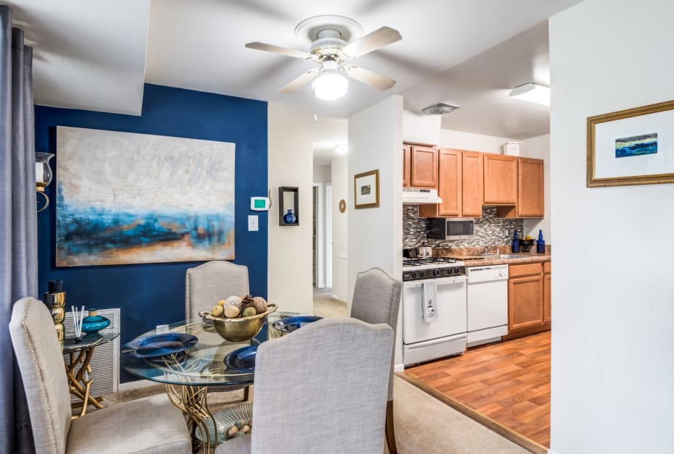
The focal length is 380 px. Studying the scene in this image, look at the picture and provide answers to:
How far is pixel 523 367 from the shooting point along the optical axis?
11.8ft

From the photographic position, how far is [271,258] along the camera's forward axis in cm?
410

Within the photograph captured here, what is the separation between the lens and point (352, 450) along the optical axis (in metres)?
1.26

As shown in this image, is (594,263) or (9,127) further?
(594,263)

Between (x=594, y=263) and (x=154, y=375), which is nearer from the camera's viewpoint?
(x=154, y=375)

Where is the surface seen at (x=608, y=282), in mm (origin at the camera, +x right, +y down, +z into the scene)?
(1363, 280, 1885)

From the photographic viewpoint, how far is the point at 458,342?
392cm

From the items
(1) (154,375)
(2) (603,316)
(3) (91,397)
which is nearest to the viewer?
(1) (154,375)

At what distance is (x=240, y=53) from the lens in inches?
102

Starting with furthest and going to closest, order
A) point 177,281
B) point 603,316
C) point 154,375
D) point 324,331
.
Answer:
point 177,281 → point 603,316 → point 154,375 → point 324,331

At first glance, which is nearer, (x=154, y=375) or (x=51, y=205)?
(x=154, y=375)

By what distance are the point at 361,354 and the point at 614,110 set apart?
1749 mm

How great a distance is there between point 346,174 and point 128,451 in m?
5.15

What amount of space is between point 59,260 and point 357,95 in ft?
9.00

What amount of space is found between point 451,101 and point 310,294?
2.55 metres

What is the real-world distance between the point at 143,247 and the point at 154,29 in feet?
5.49

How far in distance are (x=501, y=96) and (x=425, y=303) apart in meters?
2.12

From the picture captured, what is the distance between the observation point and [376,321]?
86.9 inches

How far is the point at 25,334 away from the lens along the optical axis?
128 cm

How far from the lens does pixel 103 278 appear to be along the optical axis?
9.83 ft

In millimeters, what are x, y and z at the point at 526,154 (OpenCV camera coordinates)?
(2830, -1082, 5618)

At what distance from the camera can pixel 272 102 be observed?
12.1 feet

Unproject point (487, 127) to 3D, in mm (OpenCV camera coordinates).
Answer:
(1938, -1288, 4852)
